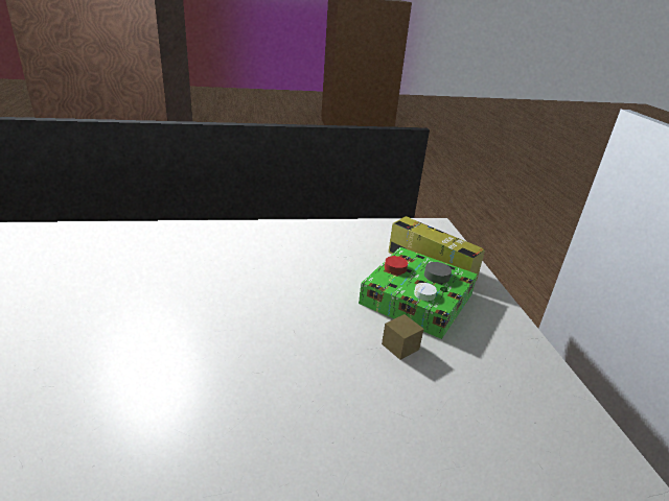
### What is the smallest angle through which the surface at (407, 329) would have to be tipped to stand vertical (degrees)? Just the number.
89

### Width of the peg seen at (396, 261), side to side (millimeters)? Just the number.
37

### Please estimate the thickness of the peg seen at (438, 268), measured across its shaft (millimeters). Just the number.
42

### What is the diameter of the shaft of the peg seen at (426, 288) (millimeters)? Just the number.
32

